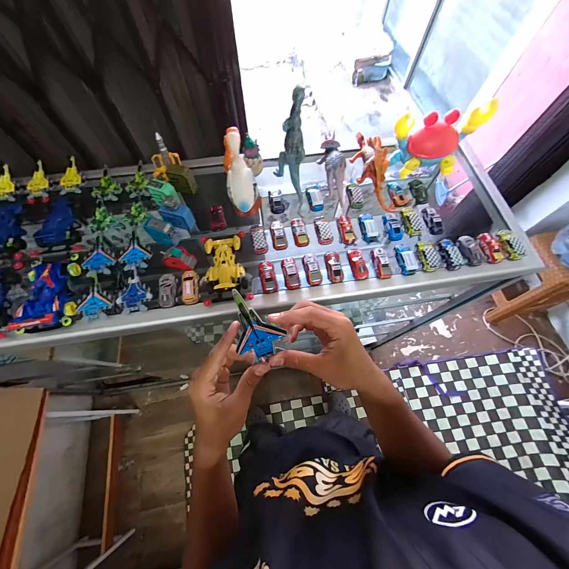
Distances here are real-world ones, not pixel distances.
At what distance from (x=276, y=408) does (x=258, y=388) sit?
0.469 feet

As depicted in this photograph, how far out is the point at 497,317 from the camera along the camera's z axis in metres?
1.603

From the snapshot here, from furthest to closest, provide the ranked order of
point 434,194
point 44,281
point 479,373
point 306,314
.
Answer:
1. point 434,194
2. point 479,373
3. point 44,281
4. point 306,314

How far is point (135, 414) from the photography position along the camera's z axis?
136.5 cm

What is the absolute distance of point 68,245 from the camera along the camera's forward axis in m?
0.507

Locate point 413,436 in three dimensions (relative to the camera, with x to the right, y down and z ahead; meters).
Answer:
(0.167, 0.197, 0.335)

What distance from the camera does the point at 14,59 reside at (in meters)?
0.555

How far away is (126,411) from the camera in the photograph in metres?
1.323

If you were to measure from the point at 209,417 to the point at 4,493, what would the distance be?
2.669 ft

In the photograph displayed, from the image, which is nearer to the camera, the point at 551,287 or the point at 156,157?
the point at 156,157

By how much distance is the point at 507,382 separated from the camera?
1.466m

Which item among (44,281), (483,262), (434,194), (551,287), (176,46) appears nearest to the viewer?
(44,281)

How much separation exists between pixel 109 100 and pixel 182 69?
0.211 meters

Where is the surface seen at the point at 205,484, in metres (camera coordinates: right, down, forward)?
(-0.092, 0.232, 0.299)

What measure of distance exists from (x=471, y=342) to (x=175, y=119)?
6.165 feet

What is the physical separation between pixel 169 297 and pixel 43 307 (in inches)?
8.14

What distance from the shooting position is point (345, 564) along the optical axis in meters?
0.200

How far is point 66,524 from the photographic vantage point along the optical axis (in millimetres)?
1148

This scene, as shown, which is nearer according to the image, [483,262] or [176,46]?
[483,262]

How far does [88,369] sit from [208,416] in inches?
49.91

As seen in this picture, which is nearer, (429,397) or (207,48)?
(207,48)

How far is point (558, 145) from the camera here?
1.151 meters

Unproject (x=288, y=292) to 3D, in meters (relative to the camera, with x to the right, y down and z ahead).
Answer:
(0.008, 0.016, 0.483)
